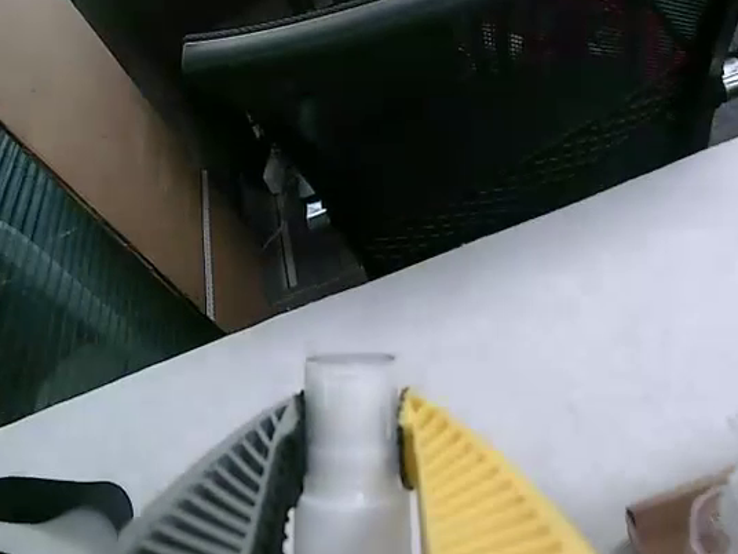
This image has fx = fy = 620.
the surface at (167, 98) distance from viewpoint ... 1478 mm
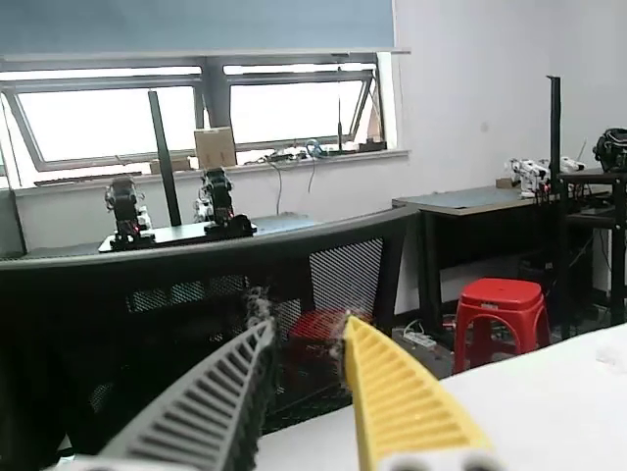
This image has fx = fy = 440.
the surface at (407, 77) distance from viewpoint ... 2114 mm
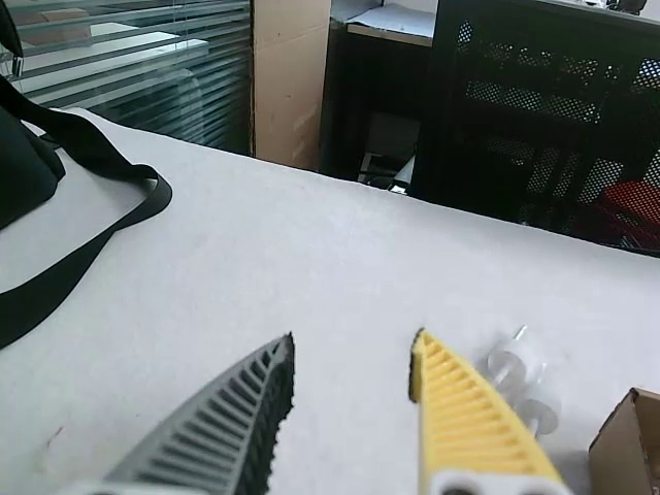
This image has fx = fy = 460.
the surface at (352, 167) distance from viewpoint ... 1900 mm
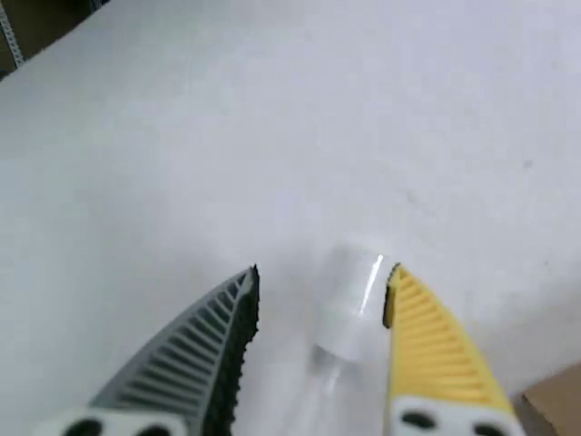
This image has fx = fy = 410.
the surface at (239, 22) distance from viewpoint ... 214 mm
